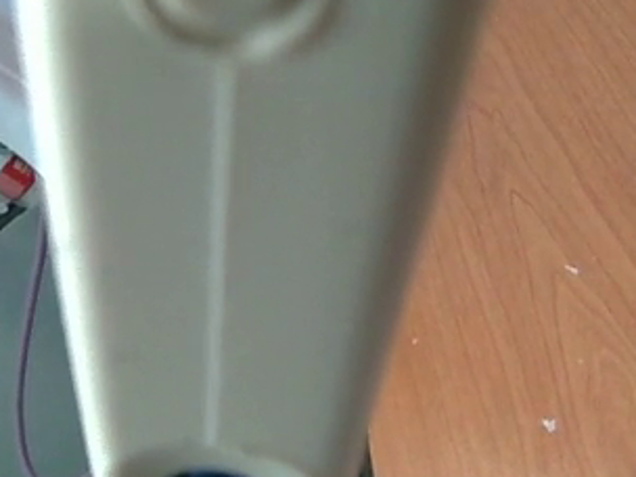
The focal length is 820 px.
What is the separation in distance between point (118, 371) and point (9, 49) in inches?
16.18

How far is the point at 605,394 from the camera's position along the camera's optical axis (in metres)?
0.39

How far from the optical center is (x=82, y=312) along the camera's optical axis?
4.9cm

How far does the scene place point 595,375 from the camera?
15.49 inches

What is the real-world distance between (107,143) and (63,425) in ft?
2.13

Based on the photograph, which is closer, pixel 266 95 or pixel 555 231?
pixel 266 95

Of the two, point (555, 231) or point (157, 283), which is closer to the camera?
point (157, 283)

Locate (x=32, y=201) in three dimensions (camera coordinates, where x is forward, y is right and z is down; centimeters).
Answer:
(88.2, -31.8, -4.0)

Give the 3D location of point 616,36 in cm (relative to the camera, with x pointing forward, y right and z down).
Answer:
(48.9, 17.1, -11.7)

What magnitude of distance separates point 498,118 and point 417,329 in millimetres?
143

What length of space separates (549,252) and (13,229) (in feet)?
2.13

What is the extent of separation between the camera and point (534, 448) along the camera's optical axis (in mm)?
393

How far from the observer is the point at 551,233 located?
44.9 cm

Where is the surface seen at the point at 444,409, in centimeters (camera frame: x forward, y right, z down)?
(43.4, 6.3, 8.7)

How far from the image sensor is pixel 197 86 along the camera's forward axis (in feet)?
0.14

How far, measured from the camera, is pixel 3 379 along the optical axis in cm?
74.6

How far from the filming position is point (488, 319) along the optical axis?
44.6 centimetres

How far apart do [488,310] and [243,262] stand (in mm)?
413

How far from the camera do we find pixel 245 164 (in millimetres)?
44

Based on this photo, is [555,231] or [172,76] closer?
[172,76]

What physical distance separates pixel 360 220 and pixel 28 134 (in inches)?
16.71
